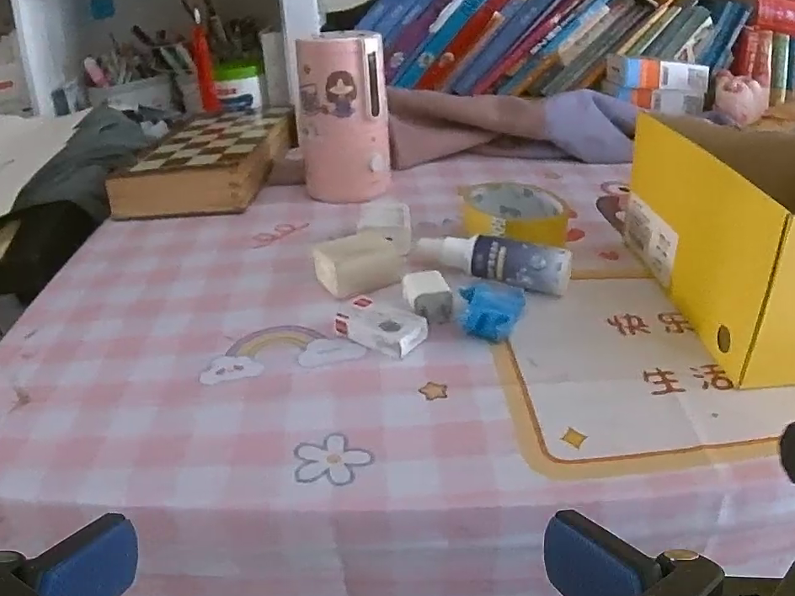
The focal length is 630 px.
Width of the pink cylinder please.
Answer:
Somewhere near 87 mm.
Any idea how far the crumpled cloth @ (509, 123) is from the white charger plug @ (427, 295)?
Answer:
They're about 385 mm apart.
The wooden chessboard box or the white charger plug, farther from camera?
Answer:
The wooden chessboard box is the more distant one.
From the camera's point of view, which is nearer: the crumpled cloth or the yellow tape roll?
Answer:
The yellow tape roll is closer to the camera.
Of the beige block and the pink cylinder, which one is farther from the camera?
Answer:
Looks like the pink cylinder.
